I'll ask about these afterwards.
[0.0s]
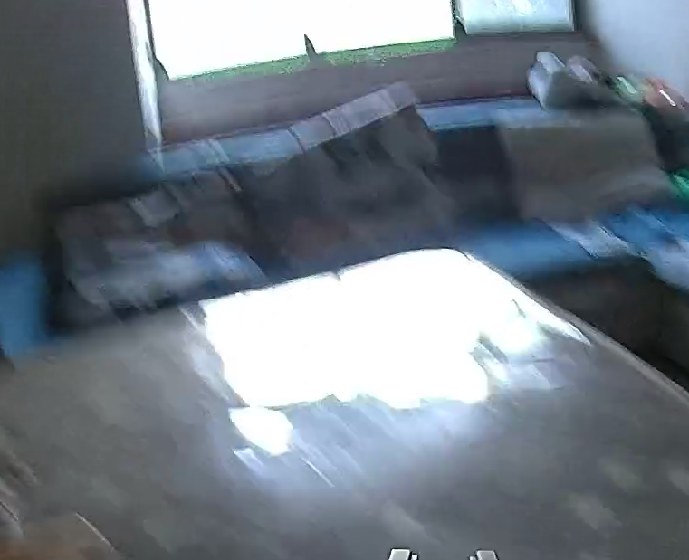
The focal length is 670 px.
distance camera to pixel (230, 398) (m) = 0.50
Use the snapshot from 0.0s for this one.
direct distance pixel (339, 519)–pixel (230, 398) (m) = 0.19
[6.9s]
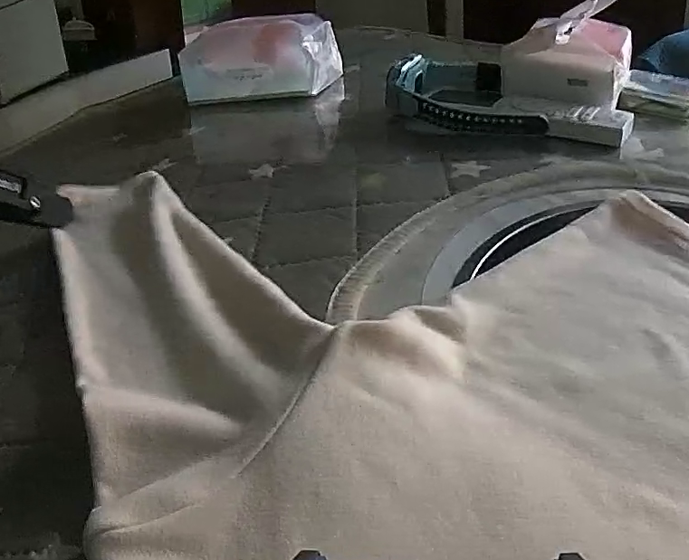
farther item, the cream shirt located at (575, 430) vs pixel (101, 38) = pixel (101, 38)
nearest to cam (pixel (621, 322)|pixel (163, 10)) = pixel (621, 322)
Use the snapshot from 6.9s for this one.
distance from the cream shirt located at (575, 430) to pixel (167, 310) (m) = 0.18
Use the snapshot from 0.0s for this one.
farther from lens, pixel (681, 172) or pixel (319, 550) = pixel (681, 172)
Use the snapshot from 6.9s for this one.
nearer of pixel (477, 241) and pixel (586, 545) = pixel (586, 545)
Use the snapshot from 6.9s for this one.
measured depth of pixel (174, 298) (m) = 0.29
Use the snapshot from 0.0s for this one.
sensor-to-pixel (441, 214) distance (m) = 2.16
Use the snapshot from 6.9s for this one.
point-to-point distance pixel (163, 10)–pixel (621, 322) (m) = 4.18
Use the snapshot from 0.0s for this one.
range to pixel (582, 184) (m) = 2.20
